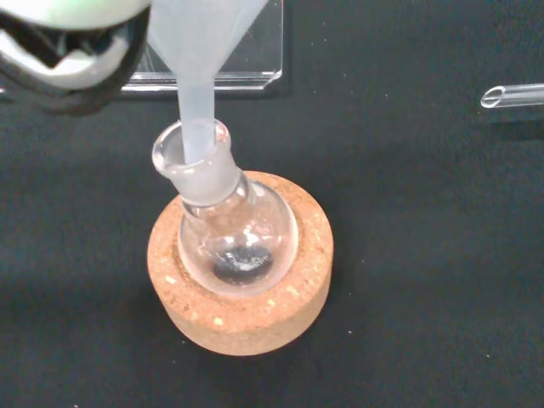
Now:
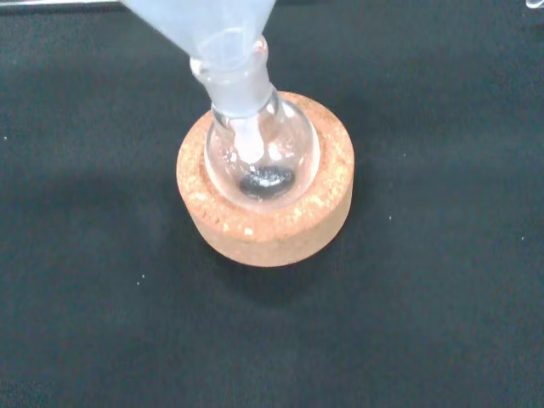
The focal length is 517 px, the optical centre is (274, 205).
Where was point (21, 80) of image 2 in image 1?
out of view
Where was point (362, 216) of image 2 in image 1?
[339, 304]
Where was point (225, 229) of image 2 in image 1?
[194, 318]
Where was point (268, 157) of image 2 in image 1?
[243, 240]
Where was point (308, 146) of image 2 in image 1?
[286, 229]
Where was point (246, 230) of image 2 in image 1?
[216, 320]
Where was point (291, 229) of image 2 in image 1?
[264, 320]
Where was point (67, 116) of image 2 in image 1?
[41, 180]
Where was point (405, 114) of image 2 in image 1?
[386, 198]
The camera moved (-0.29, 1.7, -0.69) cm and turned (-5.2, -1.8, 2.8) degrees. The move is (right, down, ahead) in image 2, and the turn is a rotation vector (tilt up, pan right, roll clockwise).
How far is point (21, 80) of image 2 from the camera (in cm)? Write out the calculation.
Match in image 1: out of view, so can't triangulate
Depth by eye ≈ 31.5 cm
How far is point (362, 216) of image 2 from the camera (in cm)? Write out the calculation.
Match in image 1: (339, 304)
Lens distortion: small
Corrected for the turn = (339, 304) rotated by (5.2, 1.8, -2.8) degrees = (358, 253)
Shift in y = 253 − 216 = 37 px
Pixels from centre = 253 − 205 = 48 px
Depth = (focal length × move down − pixels from centre × move ahead) / shift = (517 × 1.7 − 48 × (-0.69)) / 37 = (878.9 − (-33.12)) / 37 = 912.02 / 37 = 24.6 cm
